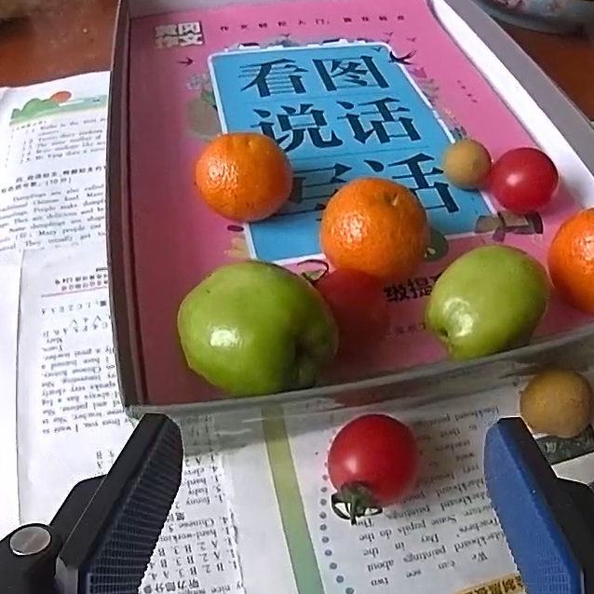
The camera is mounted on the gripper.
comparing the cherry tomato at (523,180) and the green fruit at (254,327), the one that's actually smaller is the cherry tomato.
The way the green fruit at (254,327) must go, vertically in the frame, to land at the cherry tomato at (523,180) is up.
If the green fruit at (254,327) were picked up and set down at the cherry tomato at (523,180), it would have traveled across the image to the right.
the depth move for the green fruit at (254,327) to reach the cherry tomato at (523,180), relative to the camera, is farther
